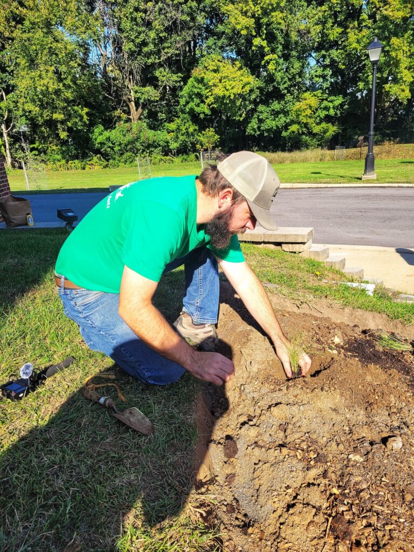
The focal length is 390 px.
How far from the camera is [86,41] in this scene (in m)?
31.5

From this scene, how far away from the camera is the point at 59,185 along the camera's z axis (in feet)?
66.1

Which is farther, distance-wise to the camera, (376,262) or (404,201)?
(404,201)

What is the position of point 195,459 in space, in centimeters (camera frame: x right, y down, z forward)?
(-6, 99, 212)

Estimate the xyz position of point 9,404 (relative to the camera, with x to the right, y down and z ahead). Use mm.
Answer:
(-1201, 784, 2381)

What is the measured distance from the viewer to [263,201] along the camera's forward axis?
7.09 feet

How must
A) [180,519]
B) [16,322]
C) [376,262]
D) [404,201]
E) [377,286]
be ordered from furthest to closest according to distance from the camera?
[404,201], [376,262], [377,286], [16,322], [180,519]

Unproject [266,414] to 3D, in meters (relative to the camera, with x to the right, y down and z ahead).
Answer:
(0.38, 0.90, 2.53)

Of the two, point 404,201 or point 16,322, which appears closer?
point 16,322

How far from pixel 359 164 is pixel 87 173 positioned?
55.8 feet

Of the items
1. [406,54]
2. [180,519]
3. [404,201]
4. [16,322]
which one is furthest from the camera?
[406,54]

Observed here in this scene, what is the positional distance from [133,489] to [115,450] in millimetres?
253

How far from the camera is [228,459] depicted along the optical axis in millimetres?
2289

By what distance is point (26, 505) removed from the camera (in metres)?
1.77

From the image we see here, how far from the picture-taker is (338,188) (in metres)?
13.5

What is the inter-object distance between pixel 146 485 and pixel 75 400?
772 millimetres

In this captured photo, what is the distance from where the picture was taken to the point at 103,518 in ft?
5.72

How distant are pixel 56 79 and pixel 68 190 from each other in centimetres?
1731

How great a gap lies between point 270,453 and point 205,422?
436 mm

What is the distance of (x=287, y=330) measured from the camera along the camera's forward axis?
3271 mm

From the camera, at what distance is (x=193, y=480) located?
2.03 metres

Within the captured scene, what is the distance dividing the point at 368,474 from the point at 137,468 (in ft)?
4.07

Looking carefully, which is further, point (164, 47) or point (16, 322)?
point (164, 47)
